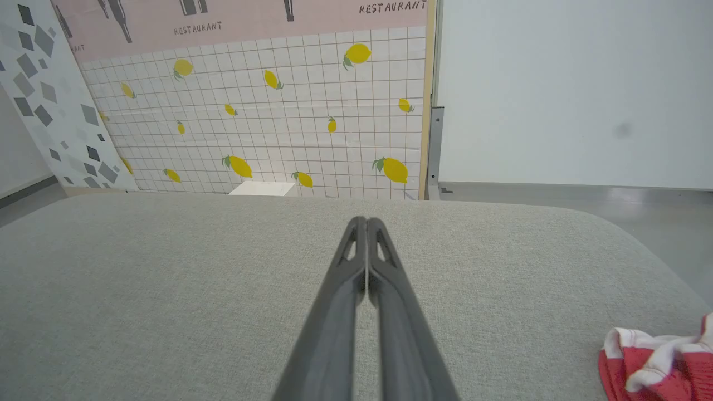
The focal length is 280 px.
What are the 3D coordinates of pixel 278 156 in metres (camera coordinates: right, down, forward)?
(-0.252, -0.138, 0.873)

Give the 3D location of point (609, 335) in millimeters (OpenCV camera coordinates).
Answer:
(192, 103, 201)

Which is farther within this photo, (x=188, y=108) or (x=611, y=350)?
(x=188, y=108)

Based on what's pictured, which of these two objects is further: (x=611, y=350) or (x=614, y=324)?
(x=614, y=324)

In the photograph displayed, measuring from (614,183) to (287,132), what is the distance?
1.044 metres

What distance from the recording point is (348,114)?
75.6 centimetres

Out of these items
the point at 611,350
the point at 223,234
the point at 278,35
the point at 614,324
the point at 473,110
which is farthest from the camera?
the point at 473,110

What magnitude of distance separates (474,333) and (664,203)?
3.605 feet

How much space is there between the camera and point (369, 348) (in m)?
0.216

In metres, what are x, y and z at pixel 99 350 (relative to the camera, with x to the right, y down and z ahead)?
(-0.220, 0.129, 0.223)

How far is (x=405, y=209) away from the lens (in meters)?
0.388

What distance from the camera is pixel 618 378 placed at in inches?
7.32

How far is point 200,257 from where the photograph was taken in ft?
1.045

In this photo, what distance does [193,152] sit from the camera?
93.8cm

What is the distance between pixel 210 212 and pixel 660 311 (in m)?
0.534

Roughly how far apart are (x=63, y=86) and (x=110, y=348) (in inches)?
46.53

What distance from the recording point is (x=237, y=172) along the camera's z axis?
0.940 m

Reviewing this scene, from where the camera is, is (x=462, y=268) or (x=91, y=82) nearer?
(x=462, y=268)

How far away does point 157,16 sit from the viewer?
2.389 ft

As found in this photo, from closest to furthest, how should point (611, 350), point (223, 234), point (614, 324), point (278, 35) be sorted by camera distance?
1. point (611, 350)
2. point (614, 324)
3. point (223, 234)
4. point (278, 35)

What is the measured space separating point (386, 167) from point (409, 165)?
0.069 meters

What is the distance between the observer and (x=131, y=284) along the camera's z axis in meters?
0.288

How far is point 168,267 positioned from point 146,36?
0.814 meters
